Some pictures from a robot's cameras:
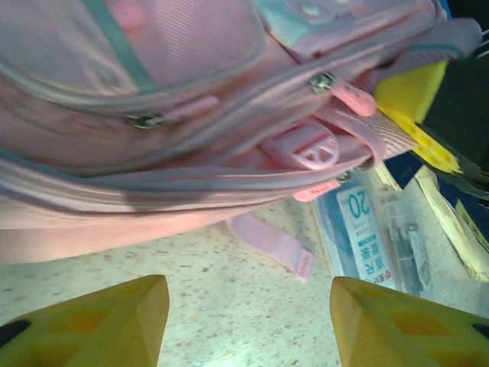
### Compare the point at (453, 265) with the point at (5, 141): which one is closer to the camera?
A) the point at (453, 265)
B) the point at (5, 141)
B

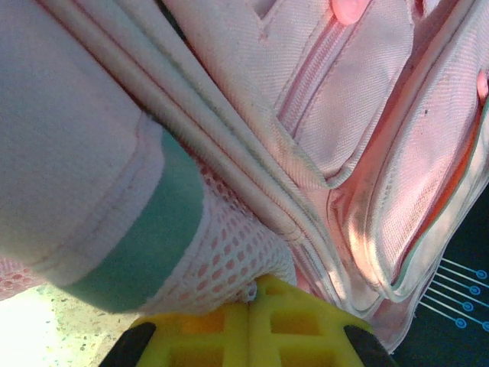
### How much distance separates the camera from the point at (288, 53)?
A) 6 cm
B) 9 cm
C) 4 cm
B

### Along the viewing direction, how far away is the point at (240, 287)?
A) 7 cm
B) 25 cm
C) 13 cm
A

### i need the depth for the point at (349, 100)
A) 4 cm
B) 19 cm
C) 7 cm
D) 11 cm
D

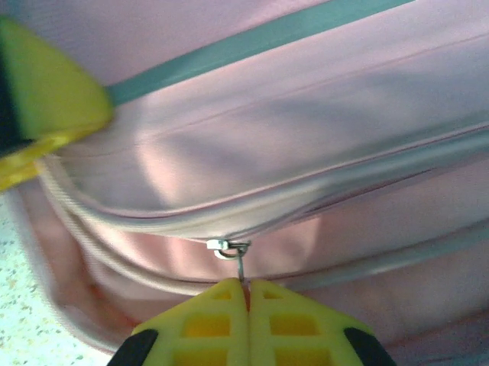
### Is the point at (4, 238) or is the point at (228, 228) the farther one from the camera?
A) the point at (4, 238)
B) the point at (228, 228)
A

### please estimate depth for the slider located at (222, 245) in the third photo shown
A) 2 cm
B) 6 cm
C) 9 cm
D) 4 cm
C

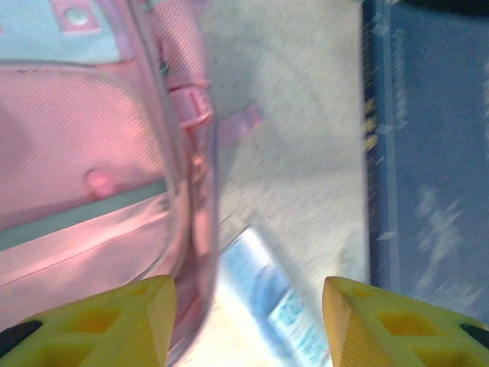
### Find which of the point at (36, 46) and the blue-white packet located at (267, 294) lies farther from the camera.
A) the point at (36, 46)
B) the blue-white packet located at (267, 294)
B

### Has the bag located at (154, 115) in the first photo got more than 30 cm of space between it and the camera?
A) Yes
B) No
B

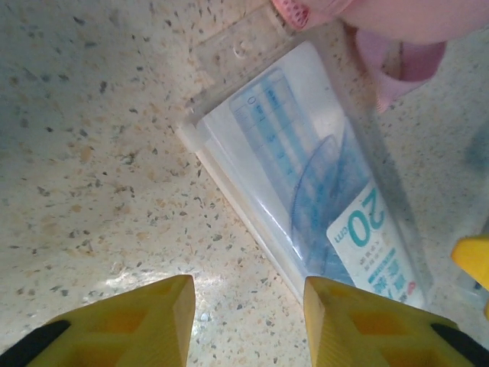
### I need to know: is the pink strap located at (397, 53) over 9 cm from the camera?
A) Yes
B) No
A

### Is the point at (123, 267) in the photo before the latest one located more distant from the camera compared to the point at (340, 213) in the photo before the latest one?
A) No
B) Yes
A

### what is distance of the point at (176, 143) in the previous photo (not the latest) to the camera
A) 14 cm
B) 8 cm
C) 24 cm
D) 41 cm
C

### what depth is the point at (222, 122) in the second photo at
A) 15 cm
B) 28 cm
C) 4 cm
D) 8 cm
D

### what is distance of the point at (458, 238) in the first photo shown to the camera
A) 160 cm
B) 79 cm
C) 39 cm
C

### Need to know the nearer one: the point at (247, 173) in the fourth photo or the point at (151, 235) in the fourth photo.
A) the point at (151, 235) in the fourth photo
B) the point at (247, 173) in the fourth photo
A

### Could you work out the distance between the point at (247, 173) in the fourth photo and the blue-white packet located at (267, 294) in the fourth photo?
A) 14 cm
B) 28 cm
A

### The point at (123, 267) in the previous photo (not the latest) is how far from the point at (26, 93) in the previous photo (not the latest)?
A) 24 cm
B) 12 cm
B

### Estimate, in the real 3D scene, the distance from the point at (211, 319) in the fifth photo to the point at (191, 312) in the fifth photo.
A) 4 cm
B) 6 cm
B

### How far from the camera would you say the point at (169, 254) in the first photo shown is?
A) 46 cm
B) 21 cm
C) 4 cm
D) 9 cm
B

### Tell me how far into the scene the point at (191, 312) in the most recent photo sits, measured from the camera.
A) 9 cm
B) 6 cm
A

